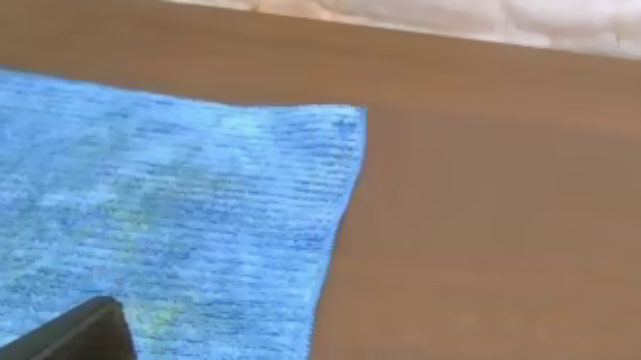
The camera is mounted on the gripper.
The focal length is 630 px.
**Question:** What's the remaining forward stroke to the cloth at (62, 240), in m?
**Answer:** 0.179

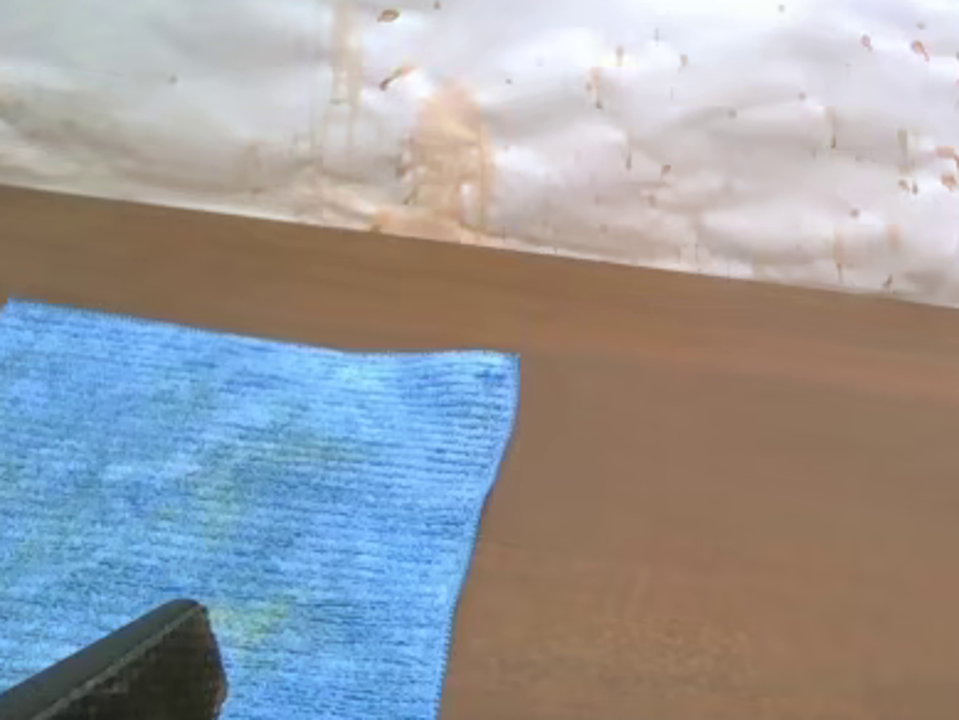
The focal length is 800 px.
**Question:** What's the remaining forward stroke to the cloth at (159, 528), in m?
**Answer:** 0.179

